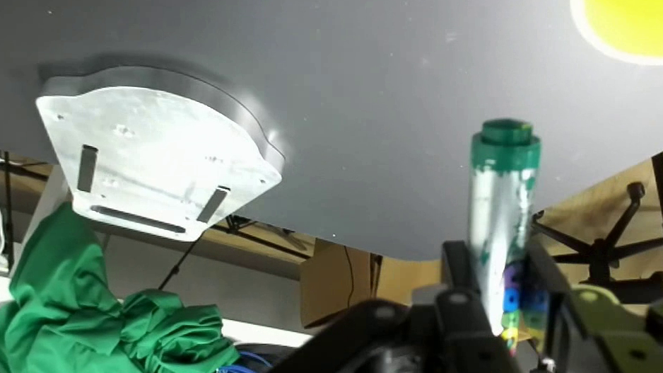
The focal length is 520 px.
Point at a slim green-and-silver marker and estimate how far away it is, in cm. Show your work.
Location: (502, 209)
Edge pixels: (468, 229), (528, 232)
Size in the image = √((528 − 468)² + (232 − 229)²) = 60 px
Real size ≈ 1.7 cm
Distance from the camera = focal length × real size / size in the image = 520 × 1.7 / 60 = 14.7 cm
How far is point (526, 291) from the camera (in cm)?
16.1
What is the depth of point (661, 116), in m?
0.39
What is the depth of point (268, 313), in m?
2.59
